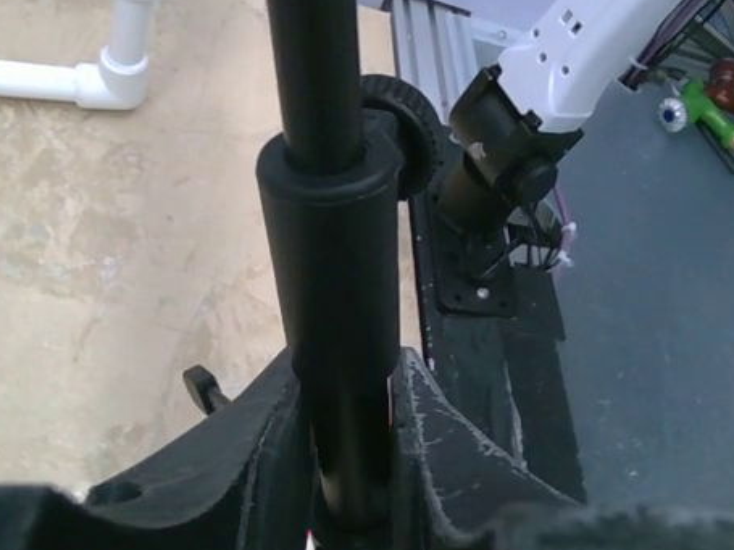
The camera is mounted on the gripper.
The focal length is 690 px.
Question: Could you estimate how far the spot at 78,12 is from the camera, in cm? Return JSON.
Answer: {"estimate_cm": 58.8}

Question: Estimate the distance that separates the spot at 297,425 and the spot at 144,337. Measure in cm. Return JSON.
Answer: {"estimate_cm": 37.7}

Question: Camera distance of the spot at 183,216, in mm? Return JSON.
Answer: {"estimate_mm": 516}

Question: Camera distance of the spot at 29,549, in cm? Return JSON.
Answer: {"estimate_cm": 3.3}

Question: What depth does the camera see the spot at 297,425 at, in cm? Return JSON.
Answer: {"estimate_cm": 10.5}

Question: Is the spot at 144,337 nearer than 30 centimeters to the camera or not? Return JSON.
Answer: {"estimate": false}

